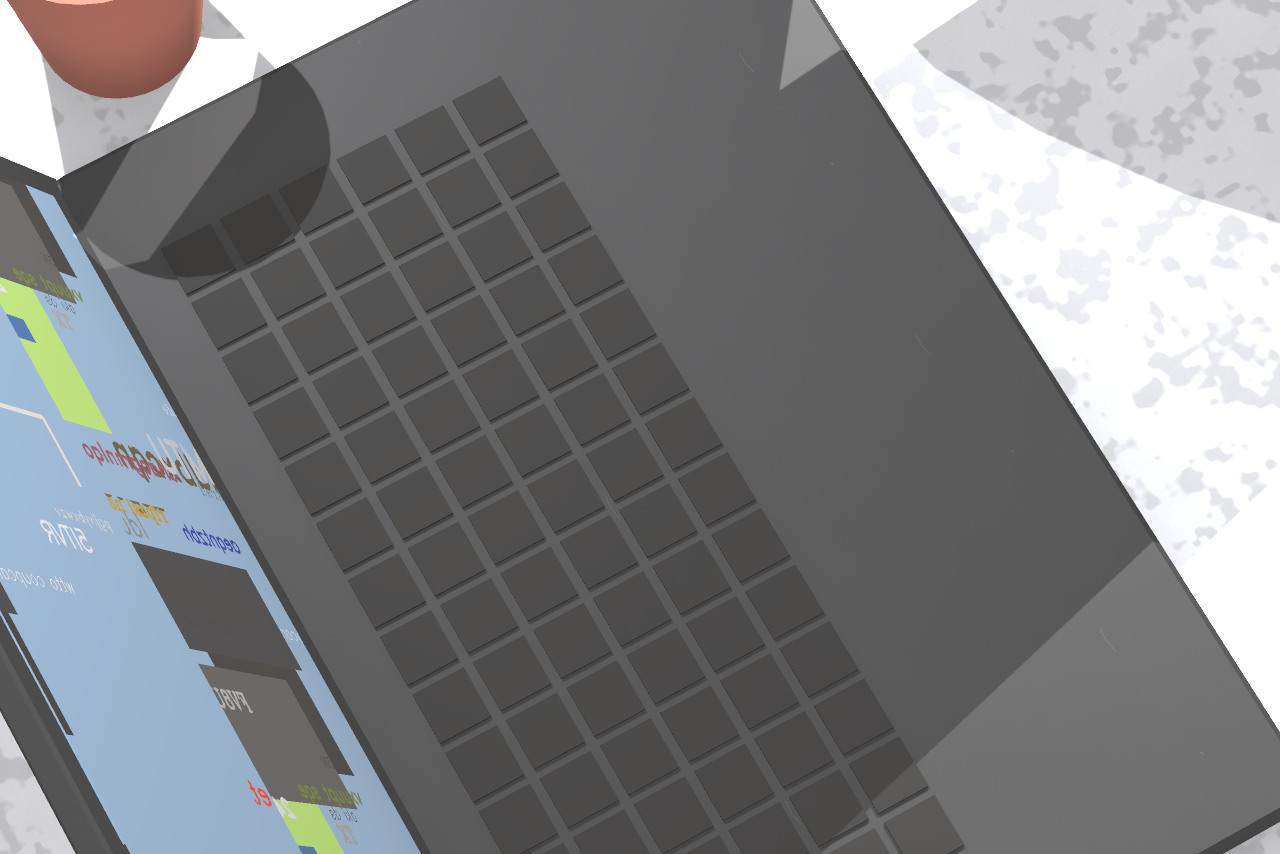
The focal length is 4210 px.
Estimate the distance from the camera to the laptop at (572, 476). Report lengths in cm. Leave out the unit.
118.3
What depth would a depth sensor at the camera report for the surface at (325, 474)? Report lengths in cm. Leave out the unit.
118.3
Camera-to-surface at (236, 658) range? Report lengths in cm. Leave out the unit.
110.4
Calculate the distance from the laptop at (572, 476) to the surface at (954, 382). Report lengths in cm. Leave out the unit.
11.2
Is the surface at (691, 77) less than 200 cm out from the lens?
yep
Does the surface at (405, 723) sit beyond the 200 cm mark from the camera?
nope
